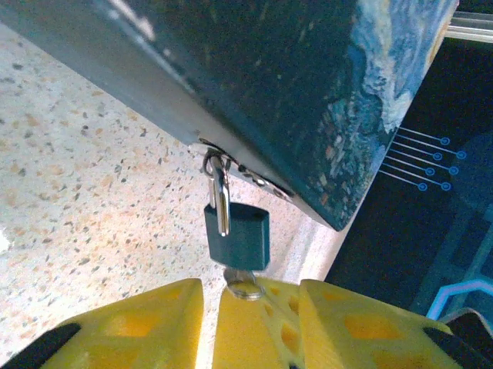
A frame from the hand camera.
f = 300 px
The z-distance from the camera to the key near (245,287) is 123 mm.
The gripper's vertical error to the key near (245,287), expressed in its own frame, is 21 mm down.
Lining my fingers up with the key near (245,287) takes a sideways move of 2 mm to the left.
